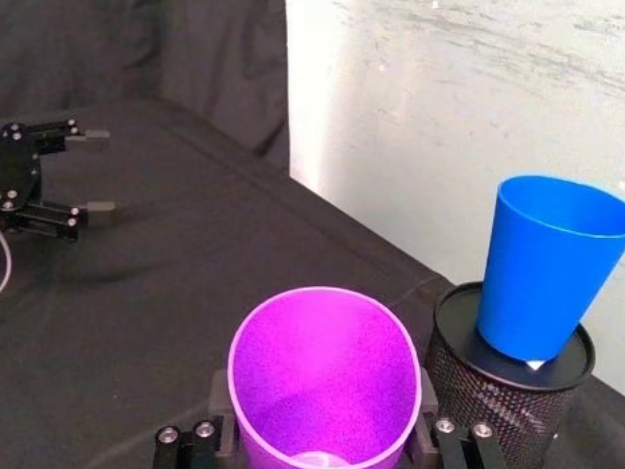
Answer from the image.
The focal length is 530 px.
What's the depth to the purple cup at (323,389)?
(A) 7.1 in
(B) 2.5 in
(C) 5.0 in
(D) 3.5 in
(A) 7.1 in
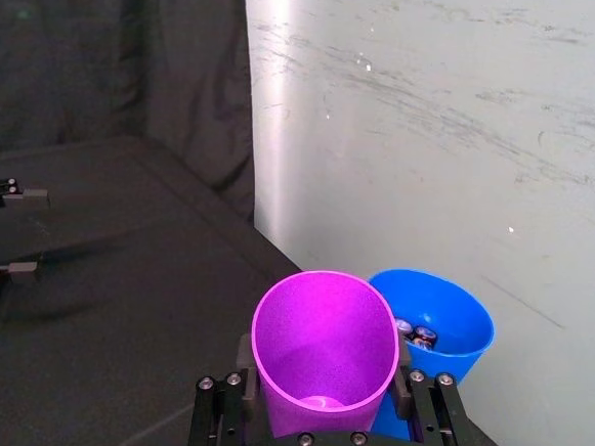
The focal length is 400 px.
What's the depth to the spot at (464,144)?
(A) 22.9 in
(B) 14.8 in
(A) 22.9 in
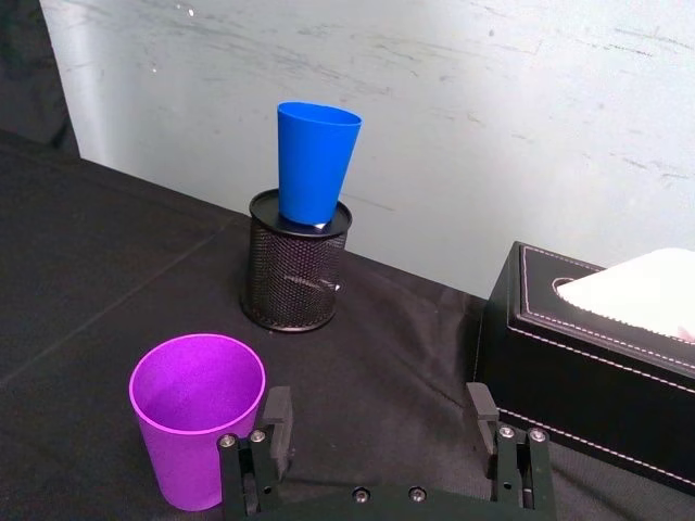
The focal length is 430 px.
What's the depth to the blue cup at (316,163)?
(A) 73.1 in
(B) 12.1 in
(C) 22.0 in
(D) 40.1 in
(B) 12.1 in
